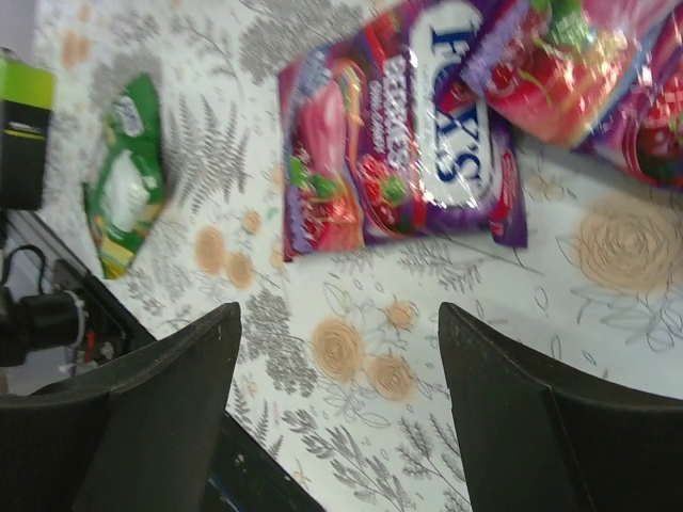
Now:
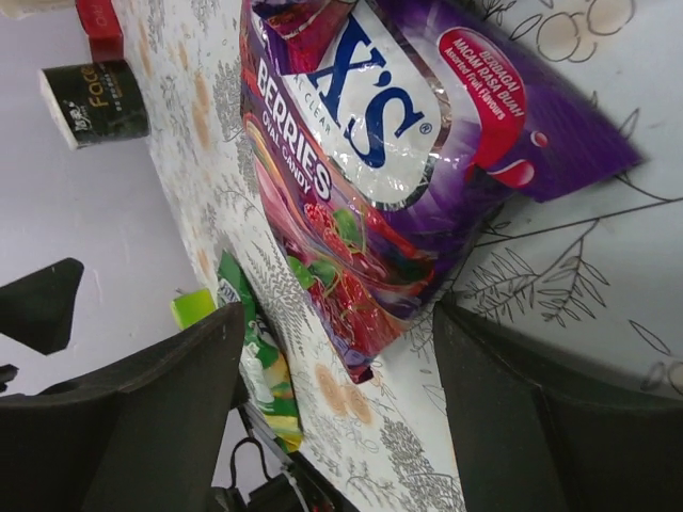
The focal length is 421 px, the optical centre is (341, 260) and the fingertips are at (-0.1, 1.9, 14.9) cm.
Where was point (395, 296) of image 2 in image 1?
[380, 233]
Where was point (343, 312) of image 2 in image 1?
[322, 217]
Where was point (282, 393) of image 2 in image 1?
[141, 229]
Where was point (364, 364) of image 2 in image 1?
[303, 253]
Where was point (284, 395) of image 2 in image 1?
[140, 232]
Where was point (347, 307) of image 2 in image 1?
[328, 217]
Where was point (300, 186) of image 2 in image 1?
[373, 144]
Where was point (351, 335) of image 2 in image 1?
[316, 234]
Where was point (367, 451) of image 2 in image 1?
[219, 306]
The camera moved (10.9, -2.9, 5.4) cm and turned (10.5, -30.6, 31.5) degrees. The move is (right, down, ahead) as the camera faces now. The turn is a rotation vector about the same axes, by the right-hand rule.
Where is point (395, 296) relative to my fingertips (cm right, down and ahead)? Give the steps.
In image 1: (380, 233)
Lens distortion: small
Without the rotation = (380, 233) rotated by (-10.5, 30.6, -31.5) degrees = (629, 220)
Shift in x = 629 - 395 = 234 px
Pixels from centre = 629 - 341 = 288 px
Depth = (focal length × move right - pixels from centre × move ahead) / shift = (421 × 10.9 - 288 × 5.4) / 234 = (4588.9 - 1555.2) / 234 = 3033.7 / 234 = 13.0 cm
Right of the camera = (x - centre x) × depth / focal length = (395 - 341) × 13.0 / 421 = 1.7 cm
Down from the camera = (y - centre y) × depth / focal length = (296 - 260) × 13.0 / 421 = 1.1 cm
Offset = (right, down, depth) - fingertips = (1.7, 1.1, 13.0) - (-0.1, 1.9, 14.9) = (1.8, -0.8, -1.9) cm
Would the fingertips close on that exact spot? no
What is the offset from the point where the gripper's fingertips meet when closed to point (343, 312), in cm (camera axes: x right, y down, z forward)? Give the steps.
In image 1: (322, 217)
Lens distortion: small
Without the rotation = (322, 217) rotated by (-10.5, 30.6, -31.5) degrees = (552, 243)
Shift in x = 552 - 343 = 209 px
Pixels from centre = 552 - 341 = 211 px
Depth = (focal length × move right - pixels from centre × move ahead) / shift = (421 × 10.9 - 211 × 5.4) / 209 = (4588.9 - 1139.4) / 209 = 3449.5 / 209 = 16.5 cm
Right of the camera = (x - centre x) × depth / focal length = (343 - 341) × 16.5 / 421 = 0.1 cm
Down from the camera = (y - centre y) × depth / focal length = (312 - 260) × 16.5 / 421 = 2.0 cm
Offset = (right, down, depth) - fingertips = (0.1, 2.0, 16.5) - (-0.1, 1.9, 14.9) = (0.2, 0.1, 1.6) cm
Would the fingertips close on that exact spot? maybe
